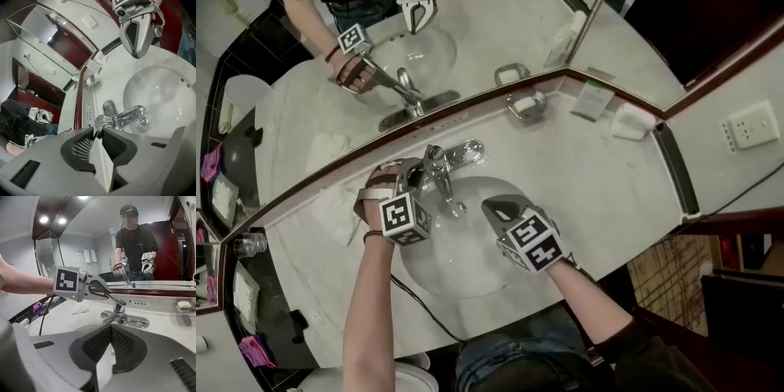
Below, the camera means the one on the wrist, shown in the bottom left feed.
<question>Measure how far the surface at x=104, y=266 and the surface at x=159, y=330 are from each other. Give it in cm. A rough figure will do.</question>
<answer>~202 cm</answer>
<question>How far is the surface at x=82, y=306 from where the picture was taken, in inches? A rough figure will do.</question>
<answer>~19 in</answer>
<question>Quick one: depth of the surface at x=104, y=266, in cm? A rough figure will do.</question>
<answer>~192 cm</answer>
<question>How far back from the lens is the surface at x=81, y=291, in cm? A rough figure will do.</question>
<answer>~21 cm</answer>
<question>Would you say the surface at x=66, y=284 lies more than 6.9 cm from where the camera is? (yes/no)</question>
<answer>yes</answer>
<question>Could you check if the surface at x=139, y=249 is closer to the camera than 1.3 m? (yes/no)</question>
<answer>yes</answer>
